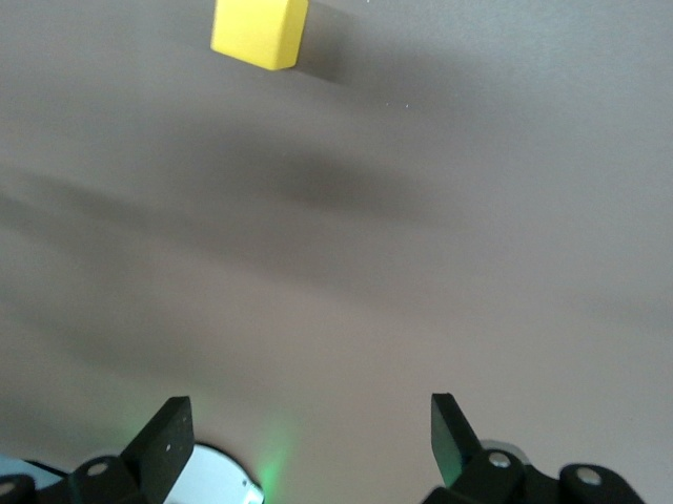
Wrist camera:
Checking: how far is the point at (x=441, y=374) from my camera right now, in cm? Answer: 44.5
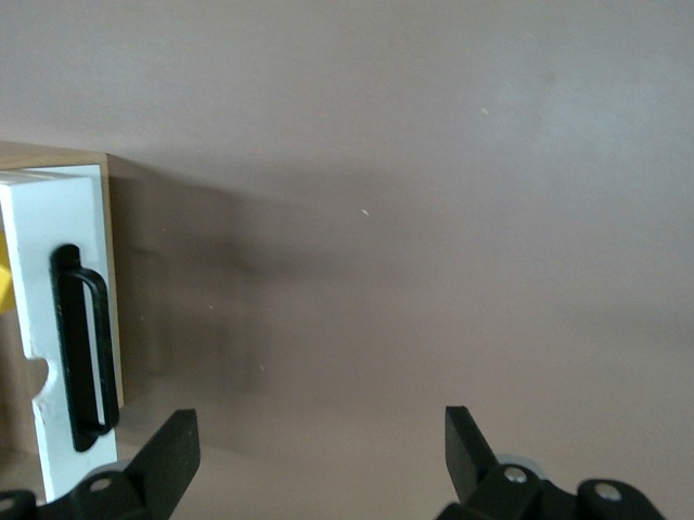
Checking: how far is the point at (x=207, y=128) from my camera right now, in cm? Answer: 45.8
